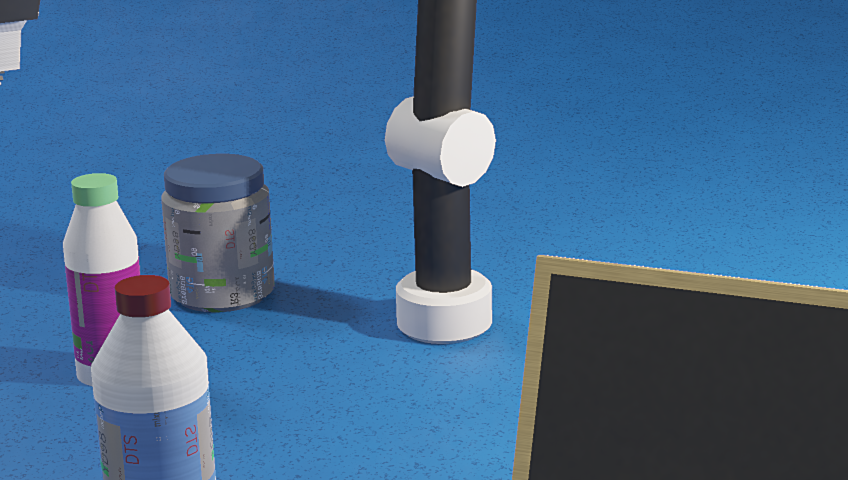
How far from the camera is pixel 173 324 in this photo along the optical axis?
1.013m

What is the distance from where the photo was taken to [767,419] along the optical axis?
0.914m

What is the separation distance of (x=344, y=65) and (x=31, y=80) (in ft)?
1.106

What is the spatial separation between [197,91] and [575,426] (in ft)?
3.419

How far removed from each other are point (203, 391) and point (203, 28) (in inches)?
46.74

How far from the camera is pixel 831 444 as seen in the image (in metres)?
0.903

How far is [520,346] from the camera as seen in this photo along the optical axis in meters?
1.292

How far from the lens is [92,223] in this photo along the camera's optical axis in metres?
1.213

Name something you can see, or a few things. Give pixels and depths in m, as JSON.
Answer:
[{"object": "jar", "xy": [217, 232], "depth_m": 1.334}]

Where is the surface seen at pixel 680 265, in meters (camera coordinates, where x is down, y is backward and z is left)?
(0.020, -1.425, -0.200)

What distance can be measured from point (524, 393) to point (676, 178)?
0.691m

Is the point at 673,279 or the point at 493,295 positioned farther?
the point at 493,295

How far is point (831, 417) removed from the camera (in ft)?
2.963

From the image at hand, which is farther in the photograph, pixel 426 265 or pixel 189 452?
pixel 426 265

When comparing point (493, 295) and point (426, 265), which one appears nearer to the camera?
point (426, 265)

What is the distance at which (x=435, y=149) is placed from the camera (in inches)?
48.95

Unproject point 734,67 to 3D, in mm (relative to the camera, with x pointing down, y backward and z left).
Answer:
(-183, -1939, -330)

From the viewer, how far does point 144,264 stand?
4.782ft
